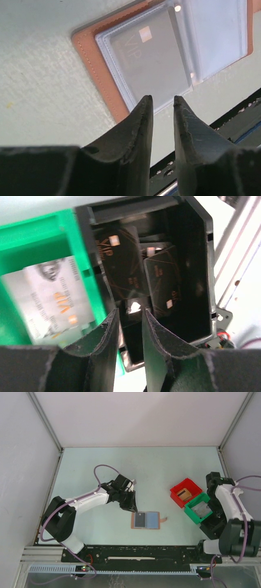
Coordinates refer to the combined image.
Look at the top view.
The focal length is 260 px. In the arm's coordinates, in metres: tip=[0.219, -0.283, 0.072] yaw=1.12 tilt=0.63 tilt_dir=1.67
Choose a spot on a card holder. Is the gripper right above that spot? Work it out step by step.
Card holder: at (174, 40)
Going straight down, the gripper lands at: (122, 59)
Error right in the picture: about 0.046 m
Error up in the picture: about 0.004 m
Picture right, in the arm's axes = (cos(yaw), sin(yaw)) = (cos(1.12), sin(1.12)) = (0.436, 0.900)
Picture up, in the arm's axes = (-sin(yaw), cos(yaw)) = (-0.900, 0.436)
Move = error right * picture right + error up * picture up = 0.046 * (0.436, 0.900) + 0.004 * (-0.900, 0.436) = (0.016, 0.043) m
Goal = tip + move = (0.219, -0.283) + (0.016, 0.043) = (0.235, -0.240) m
Length of the move = sqrt(0.016^2 + 0.043^2) = 0.046 m
Lined up (within 0.02 m)? 0.046 >= 0.02, so no
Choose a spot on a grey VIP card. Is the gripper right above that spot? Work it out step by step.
Grey VIP card: at (150, 54)
Going straight down, the gripper lands at: (122, 59)
Error right in the picture: about 0.023 m
Error up in the picture: about -0.001 m
Picture right, in the arm's axes = (cos(yaw), sin(yaw)) = (cos(1.12), sin(1.12)) = (0.436, 0.900)
Picture up, in the arm's axes = (-sin(yaw), cos(yaw)) = (-0.900, 0.436)
Move = error right * picture right + error up * picture up = 0.023 * (0.436, 0.900) + (-0.001) * (-0.900, 0.436) = (0.011, 0.020) m
Goal = tip + move = (0.219, -0.283) + (0.011, 0.020) = (0.230, -0.263) m
Length of the move = sqrt(0.011^2 + 0.020^2) = 0.023 m
Lined up (within 0.02 m)? 0.023 >= 0.02, so no
